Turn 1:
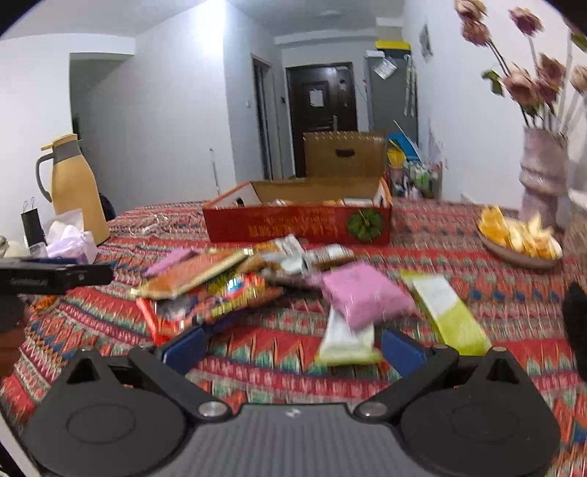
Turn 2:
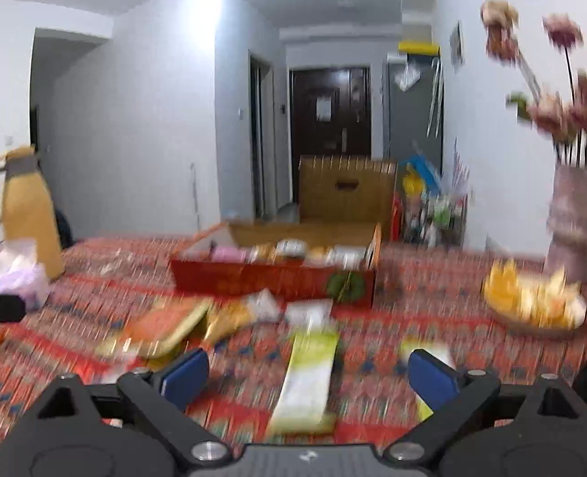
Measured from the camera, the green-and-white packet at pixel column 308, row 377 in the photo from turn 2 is 0.296 m away.
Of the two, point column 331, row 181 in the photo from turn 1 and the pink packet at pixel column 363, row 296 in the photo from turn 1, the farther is point column 331, row 181 in the photo from turn 1.
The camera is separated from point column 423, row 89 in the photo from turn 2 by 2.675 m.
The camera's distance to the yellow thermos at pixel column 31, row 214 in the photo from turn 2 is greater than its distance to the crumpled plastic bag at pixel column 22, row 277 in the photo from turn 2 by 0.098 m.
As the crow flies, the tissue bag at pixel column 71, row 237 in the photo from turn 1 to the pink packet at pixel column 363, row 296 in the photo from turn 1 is 0.580 m.
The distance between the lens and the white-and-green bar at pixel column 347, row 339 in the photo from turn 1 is 0.221 m.
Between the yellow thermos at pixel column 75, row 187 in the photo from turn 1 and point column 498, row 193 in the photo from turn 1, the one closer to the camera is the yellow thermos at pixel column 75, row 187 in the photo from turn 1.
